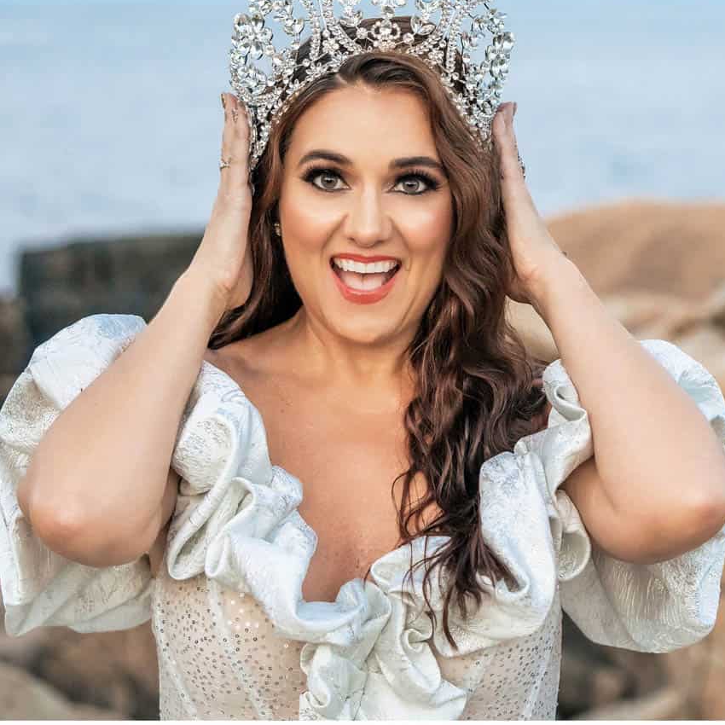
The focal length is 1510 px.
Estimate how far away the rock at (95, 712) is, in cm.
493.4
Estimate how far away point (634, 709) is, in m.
5.270
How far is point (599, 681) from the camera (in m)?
5.367
